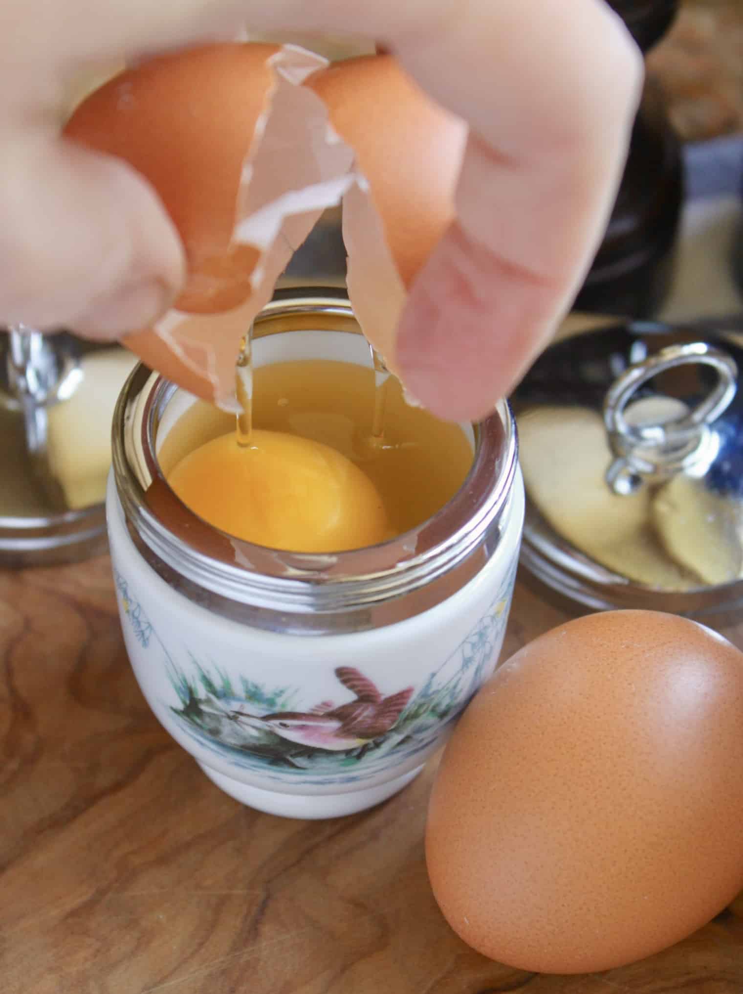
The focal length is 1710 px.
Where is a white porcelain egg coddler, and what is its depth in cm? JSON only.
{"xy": [310, 620], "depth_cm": 24.9}
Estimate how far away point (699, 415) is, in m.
0.351
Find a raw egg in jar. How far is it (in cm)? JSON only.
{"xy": [281, 493], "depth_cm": 26.6}
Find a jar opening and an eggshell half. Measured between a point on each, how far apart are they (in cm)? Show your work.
Jar opening: at (301, 568), depth ≈ 24.5 cm
Eggshell half: at (223, 186), depth ≈ 20.0 cm
Gap across the image ≈ 4.7 cm
Depth gap = 24.5 - 20.0 = 4.5 cm
Distance = sqrt(gap across the image^2 + depth gap^2) = sqrt(4.7^2 + 4.5^2) = 6.5 cm
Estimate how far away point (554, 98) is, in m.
0.182
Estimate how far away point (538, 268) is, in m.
0.191
